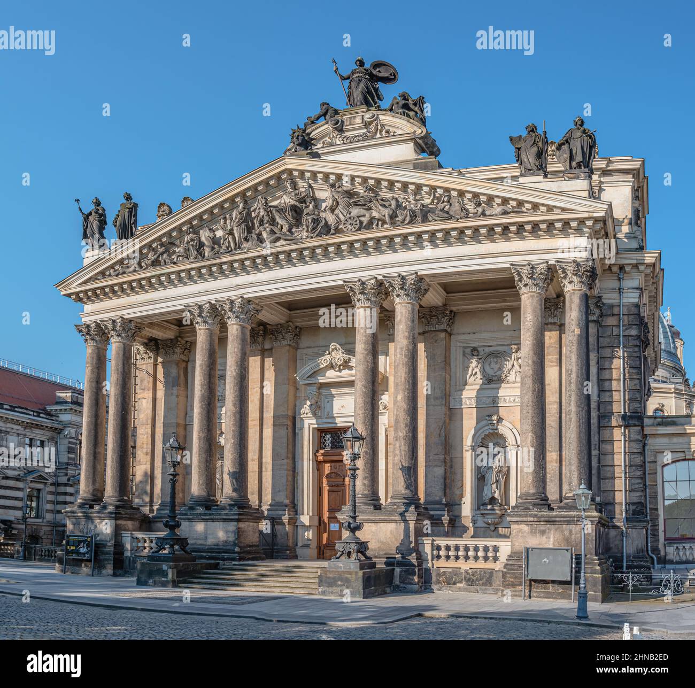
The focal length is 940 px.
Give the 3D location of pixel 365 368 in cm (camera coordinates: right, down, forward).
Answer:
(63, 83, 3184)

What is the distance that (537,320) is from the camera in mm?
29719

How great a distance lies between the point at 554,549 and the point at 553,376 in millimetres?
7552

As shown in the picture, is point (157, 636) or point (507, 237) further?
point (507, 237)

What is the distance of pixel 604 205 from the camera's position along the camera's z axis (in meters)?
29.0

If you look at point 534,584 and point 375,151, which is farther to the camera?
point 375,151

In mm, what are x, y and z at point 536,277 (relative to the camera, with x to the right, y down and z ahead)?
(6030, -2115, 29953)

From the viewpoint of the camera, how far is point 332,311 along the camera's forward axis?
36.8m

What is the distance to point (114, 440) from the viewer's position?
36938 millimetres

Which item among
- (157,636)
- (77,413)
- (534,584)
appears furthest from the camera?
(77,413)

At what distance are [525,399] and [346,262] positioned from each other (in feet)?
26.3

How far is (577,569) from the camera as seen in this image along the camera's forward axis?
27031 mm

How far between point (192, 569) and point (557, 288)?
15549mm

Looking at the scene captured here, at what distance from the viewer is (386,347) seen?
117 ft

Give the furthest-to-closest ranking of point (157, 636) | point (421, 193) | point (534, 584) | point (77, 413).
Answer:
point (77, 413), point (421, 193), point (534, 584), point (157, 636)

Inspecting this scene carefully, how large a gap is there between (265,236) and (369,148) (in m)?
5.72

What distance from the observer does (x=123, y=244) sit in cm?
3722

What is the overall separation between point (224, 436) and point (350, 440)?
794cm

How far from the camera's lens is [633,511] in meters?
32.4

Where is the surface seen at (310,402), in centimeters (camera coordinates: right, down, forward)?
(-144, 230, 3700)

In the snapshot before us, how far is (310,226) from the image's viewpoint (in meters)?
33.4

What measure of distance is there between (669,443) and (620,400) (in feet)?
11.8

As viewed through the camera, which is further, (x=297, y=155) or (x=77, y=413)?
(x=77, y=413)
